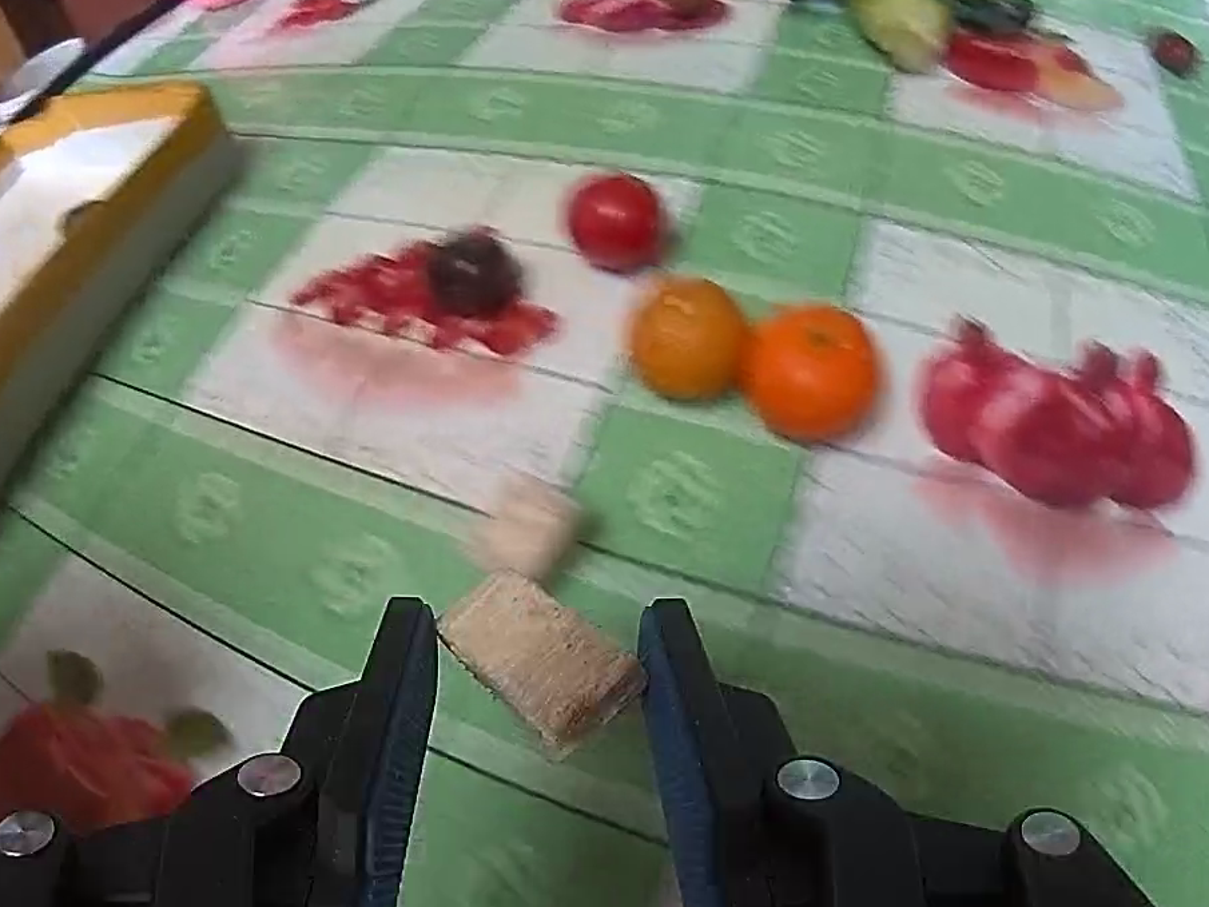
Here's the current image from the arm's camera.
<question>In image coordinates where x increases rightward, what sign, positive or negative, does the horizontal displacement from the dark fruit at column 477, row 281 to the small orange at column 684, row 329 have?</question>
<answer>Positive.</answer>
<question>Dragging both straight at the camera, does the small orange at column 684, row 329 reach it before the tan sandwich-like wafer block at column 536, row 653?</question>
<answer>No.</answer>
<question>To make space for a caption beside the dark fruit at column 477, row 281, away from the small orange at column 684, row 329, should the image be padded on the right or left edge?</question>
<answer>Left.</answer>
